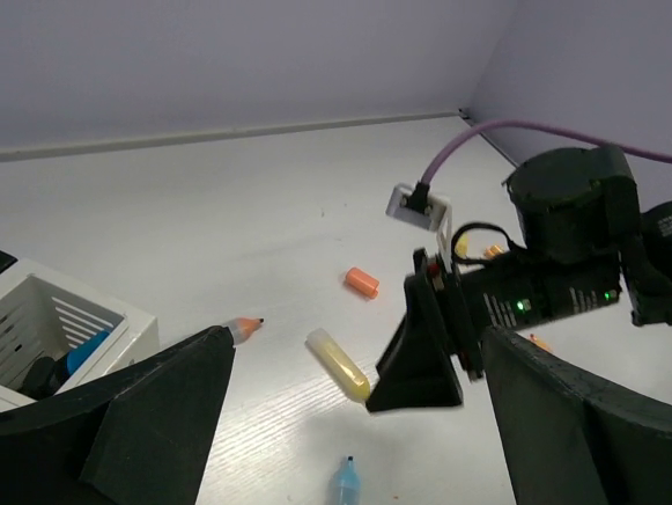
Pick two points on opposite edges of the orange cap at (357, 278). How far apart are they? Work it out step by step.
True span ~ 4.4 cm
Endpoints: (347, 272), (377, 291)
Apparent span = sqrt((377 - 347)**2 + (291 - 272)**2) = 36 px
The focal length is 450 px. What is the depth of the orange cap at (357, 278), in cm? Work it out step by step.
Distance from the camera = focal length * true span / apparent span = 450 * 4.4 / 36 = 55.0 cm
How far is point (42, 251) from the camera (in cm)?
47.2
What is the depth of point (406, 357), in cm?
32.1
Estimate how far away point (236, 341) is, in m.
0.468
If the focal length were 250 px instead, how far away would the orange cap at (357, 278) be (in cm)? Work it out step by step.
Distance from the camera = focal length * true span / apparent span = 250 * 4.4 / 36 = 30.6 cm
